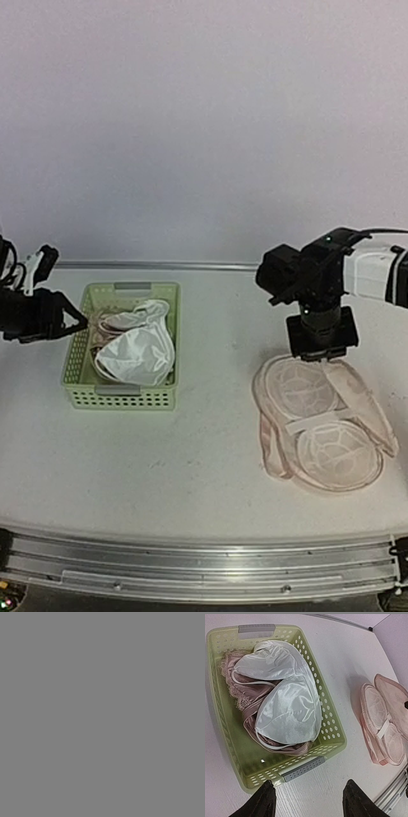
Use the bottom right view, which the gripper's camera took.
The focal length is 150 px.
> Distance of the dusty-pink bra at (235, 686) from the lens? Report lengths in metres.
0.222 metres
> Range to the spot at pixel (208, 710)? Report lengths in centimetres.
24.2 centimetres
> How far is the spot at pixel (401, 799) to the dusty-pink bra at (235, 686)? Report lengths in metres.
0.691 metres
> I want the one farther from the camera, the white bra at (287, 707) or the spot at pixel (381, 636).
the spot at pixel (381, 636)
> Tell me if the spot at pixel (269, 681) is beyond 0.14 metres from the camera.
yes
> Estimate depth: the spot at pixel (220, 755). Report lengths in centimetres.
23.5 centimetres
